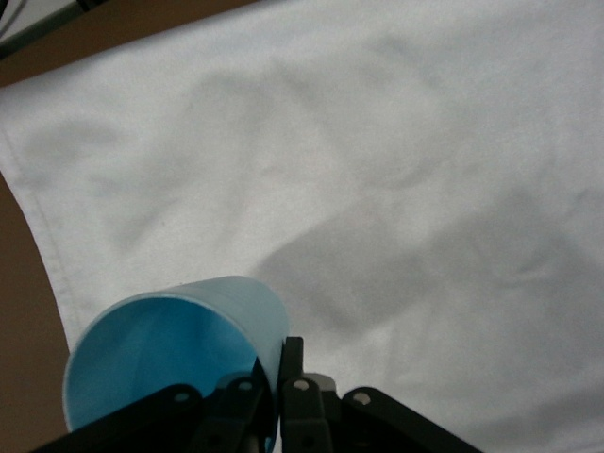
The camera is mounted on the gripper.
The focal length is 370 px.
Input: Find the blue cup. Give the pixel, then the depth in mm.
Output: [171, 354], 173 mm
Input: Give me the depth of the spot at [502, 43]. Measure in mm. Roughly is fine. Just the number.
Output: 246
Input: Compute the depth of the spot at [370, 29] in camera coordinates. Measure in mm. Roughly is fine. Just the number.
Output: 250
